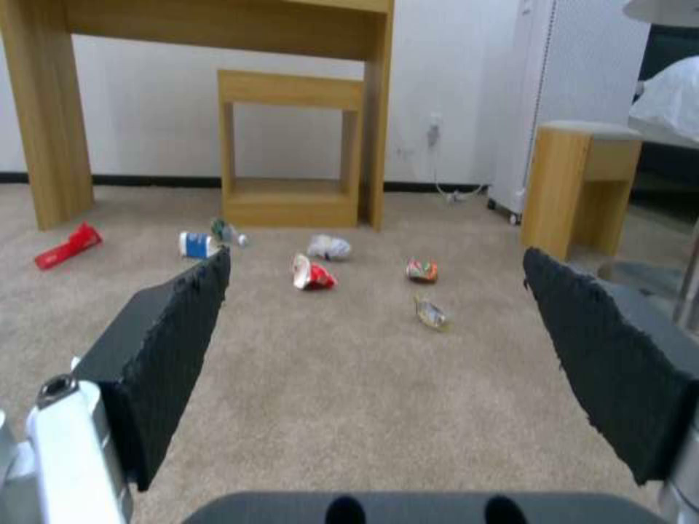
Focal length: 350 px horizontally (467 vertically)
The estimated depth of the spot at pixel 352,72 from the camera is 201 centimetres.
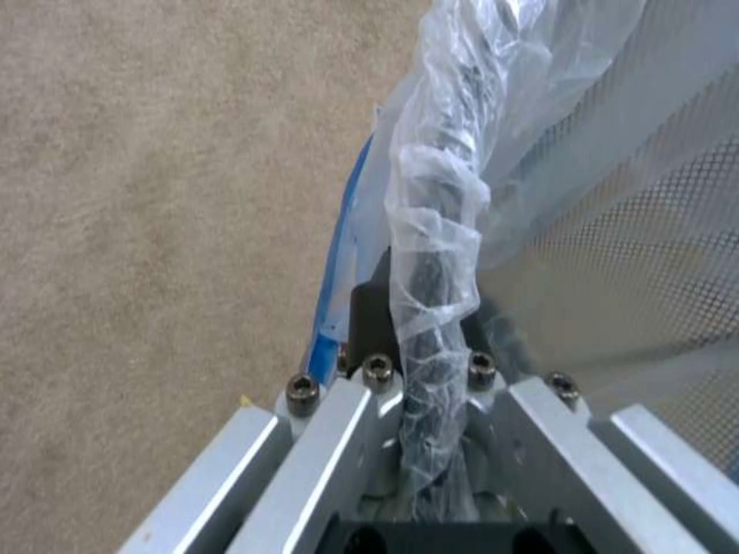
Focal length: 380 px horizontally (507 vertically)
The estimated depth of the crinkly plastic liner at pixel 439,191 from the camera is 10 centimetres.
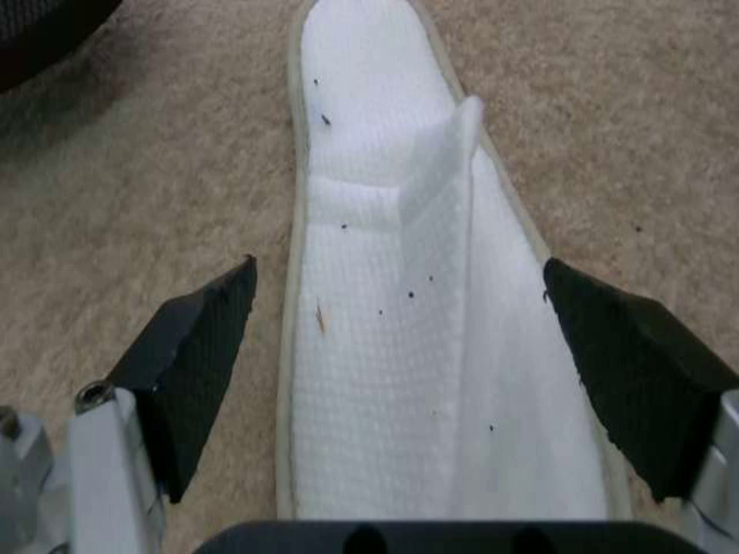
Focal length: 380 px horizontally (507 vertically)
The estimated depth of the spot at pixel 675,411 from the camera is 7 centimetres.
